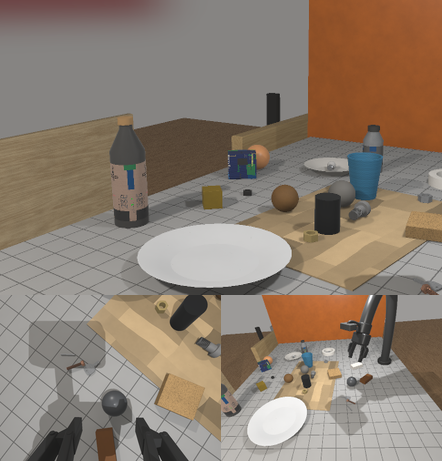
**How far does the camera sit from the box at (179, 396), in centimetres? Return JSON.**
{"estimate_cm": 28.4}

**How far does the camera sit from the point at (211, 358), in centimetres? Return JSON.**
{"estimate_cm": 31.5}

**How far does the camera sit from the key at (90, 368), in centimetres? Return JSON.**
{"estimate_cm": 32.1}

**How far does the camera sit from the ball at (114, 403), in centimetres? Return JSON.**
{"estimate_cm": 25.7}

**How far does the camera sit from the cylinder at (188, 311), in centimetres? Return JSON.**
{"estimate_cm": 26.0}

**How far does the camera sit from the bolt at (76, 365), in centimetres? Return JSON.**
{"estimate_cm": 31.7}

**Q: distance between the box at (179, 396) and the block at (105, 444), in centimetres? Return JSON.**
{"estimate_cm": 19.4}

**depth of the point at (76, 377)
In centimetres, please. Return JSON.**
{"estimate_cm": 32.3}

